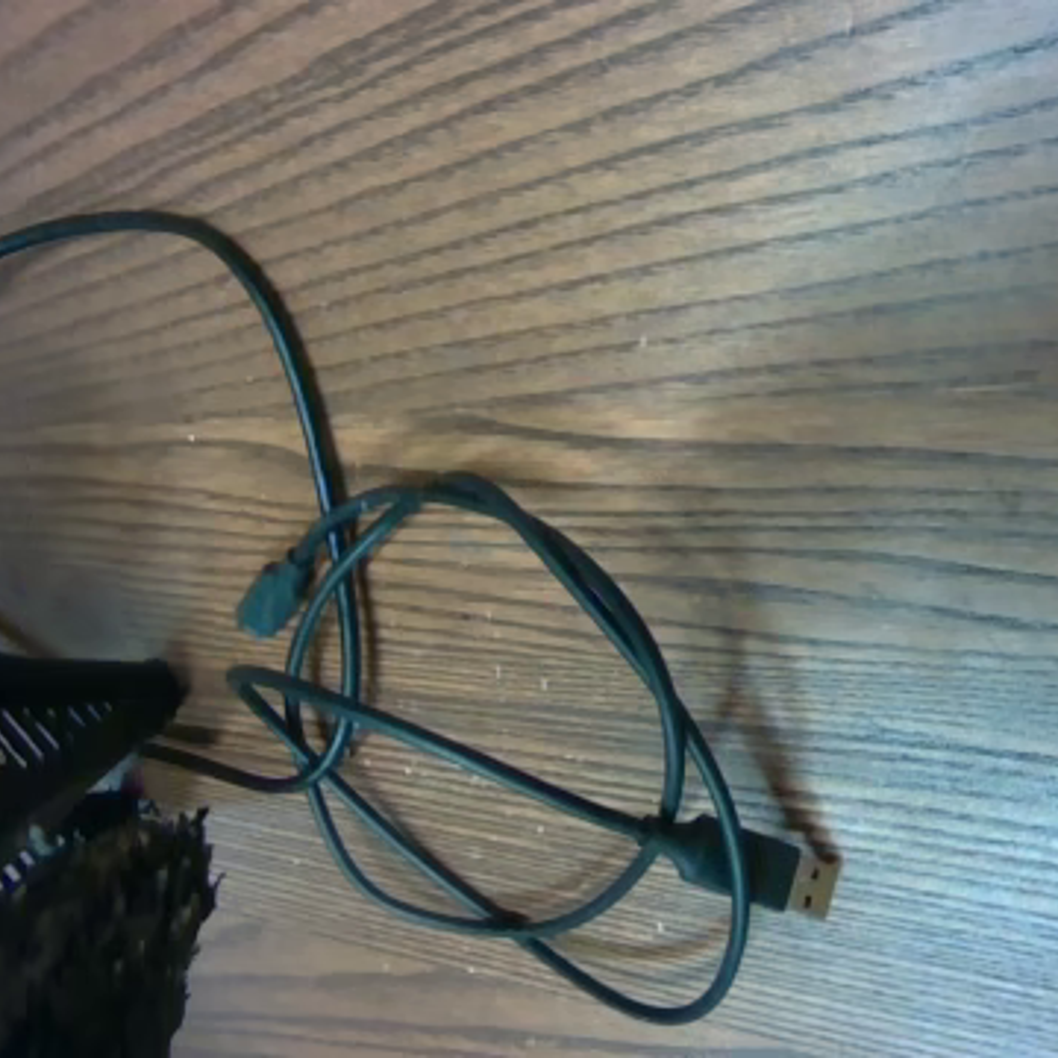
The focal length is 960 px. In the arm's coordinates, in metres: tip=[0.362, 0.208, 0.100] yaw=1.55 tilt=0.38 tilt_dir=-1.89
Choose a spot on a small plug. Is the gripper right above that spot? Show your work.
Small plug: pixel (277, 592)
Where the gripper would land: (869, 543)
Offset right in the image ≈ -0.151 m
Offset up in the image ≈ -0.033 m
Image right, in the arm's axes = (cos(yaw), sin(yaw)) = (cos(1.55), sin(1.55)) = (0.021, 1.000)
Image up, in the arm's axes = (-sin(yaw), cos(yaw)) = (-1.000, 0.021)
Move = offset right × image right + offset up × image up = -0.151 × (0.021, 1.000) + (-0.033) × (-1.000, 0.021) = (0.030, -0.152) m
New position = tip + move = (0.362, 0.208) + (0.030, -0.152) = (0.392, 0.056) m
Distance to move = √(0.030² + (-0.152)²) = 0.155 m
Lined up (within 0.02 m)? 0.155 ≥ 0.02, so no
